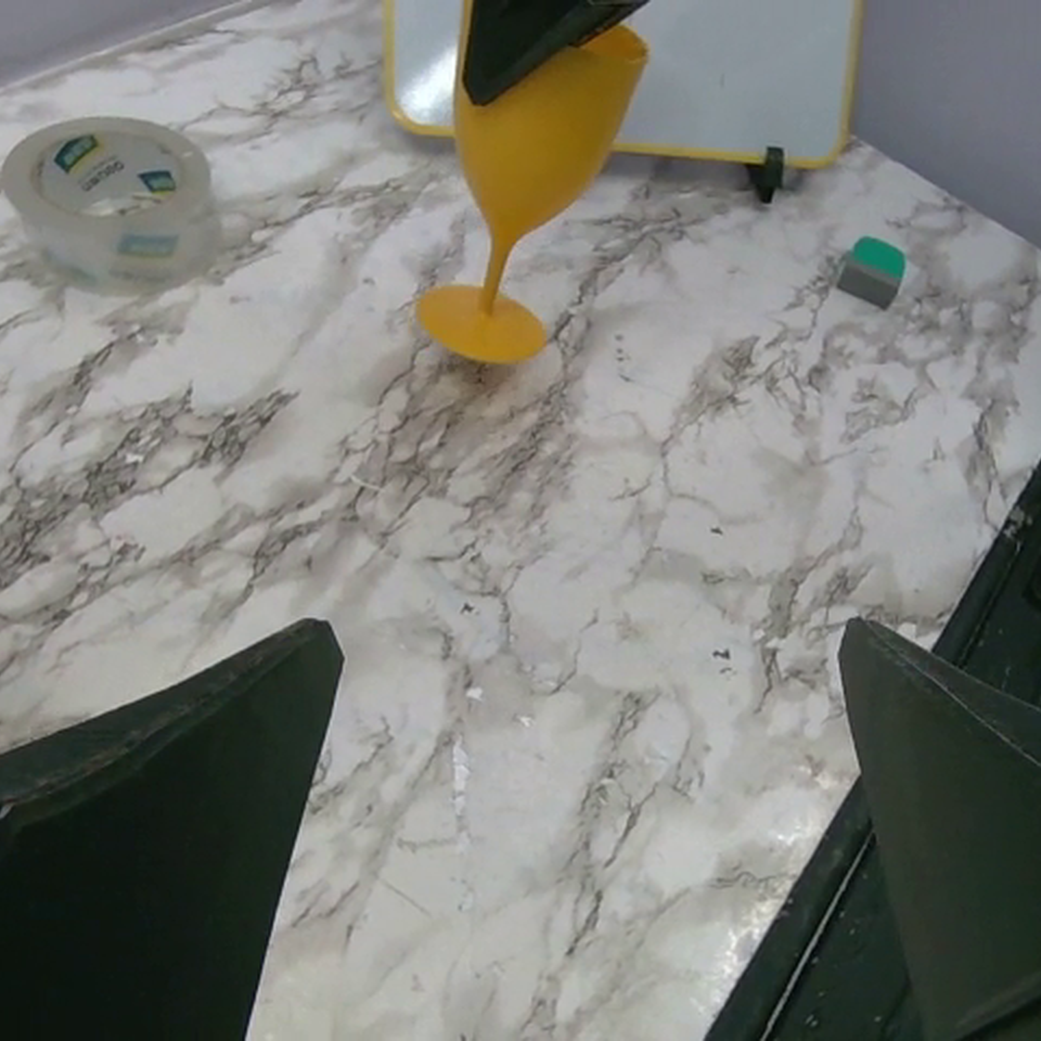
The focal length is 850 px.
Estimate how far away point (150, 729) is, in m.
0.093
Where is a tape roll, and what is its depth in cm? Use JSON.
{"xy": [122, 237], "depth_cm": 47.9}
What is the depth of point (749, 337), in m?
0.598
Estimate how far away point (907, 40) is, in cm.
73.5
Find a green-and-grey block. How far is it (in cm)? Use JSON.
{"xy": [872, 270], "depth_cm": 63.6}
